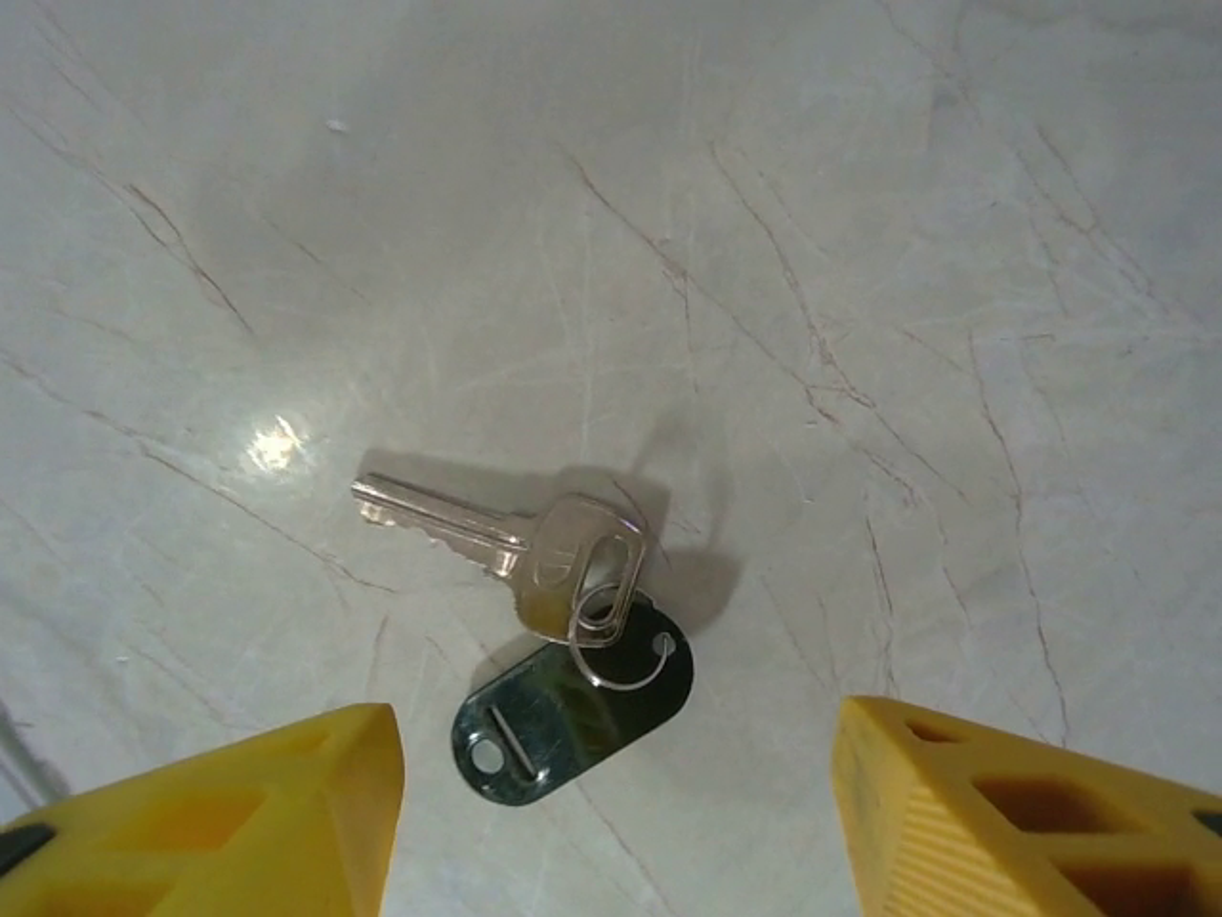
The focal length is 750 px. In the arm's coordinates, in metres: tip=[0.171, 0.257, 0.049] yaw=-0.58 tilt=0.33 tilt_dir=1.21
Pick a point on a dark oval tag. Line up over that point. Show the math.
Dark oval tag: at (566, 711)
Going straight down, the gripper lands at: (628, 640)
Gap right in the image ~ -0.011 m
Gap up in the image ~ -0.013 m
Image right, in the arm's axes = (cos(yaw), sin(yaw)) = (cos(-0.58), sin(-0.58)) = (0.836, -0.548)
Image up, in the arm's axes = (-sin(yaw), cos(yaw)) = (0.548, 0.836)
Move = gap right * image right + gap up * image up = -0.011 * (0.836, -0.548) + (-0.013) * (0.548, 0.836) = (-0.016, -0.005) m
Target = tip + move = (0.171, 0.257) + (-0.016, -0.005) = (0.155, 0.252) m
Length of the move = sqrt((-0.016)**2 + (-0.005)**2) = 0.017 m
Already lined up (within 0.02 m)? 0.017 < 0.02, so yes
